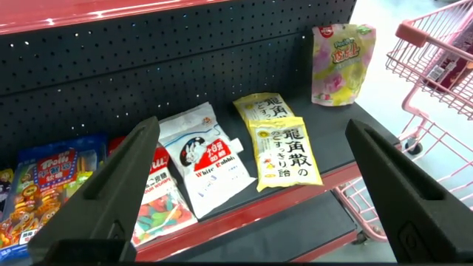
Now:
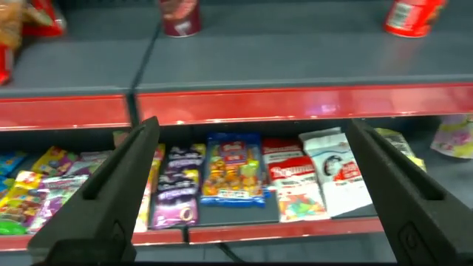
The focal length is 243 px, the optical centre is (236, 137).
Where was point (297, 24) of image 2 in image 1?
out of view
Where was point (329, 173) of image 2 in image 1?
[188, 162]
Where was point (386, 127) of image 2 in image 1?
[265, 90]
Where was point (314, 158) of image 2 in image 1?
[169, 147]
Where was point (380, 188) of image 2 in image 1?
on the gripper
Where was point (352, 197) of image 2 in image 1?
[223, 185]
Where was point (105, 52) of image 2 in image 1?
out of view
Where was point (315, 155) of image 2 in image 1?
[170, 143]
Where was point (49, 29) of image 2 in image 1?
out of view
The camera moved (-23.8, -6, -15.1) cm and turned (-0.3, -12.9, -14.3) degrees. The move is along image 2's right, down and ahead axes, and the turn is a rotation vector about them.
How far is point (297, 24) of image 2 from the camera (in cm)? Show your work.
Same point in image 1: out of view, so can't triangulate
Depth by eye ≈ 42.1 cm
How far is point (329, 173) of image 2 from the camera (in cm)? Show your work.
Same point in image 1: (188, 162)
Lens distortion: small
Without the rotation = (188, 162) rotated by (0.3, 12.9, 14.3) degrees = (238, 155)
Disparity in x = 238 - 329 = -91 px
Pixels from centre = 238 - 236 = 2 px
Depth = (focal length * move right - pixels from centre * move ahead) / disparity = (243 * (-23.8) - 2 * (-15.1)) / (-91) = (-5783.4 - (-30.2)) / (-91) = -5753.2 / (-91) = 63.2 cm
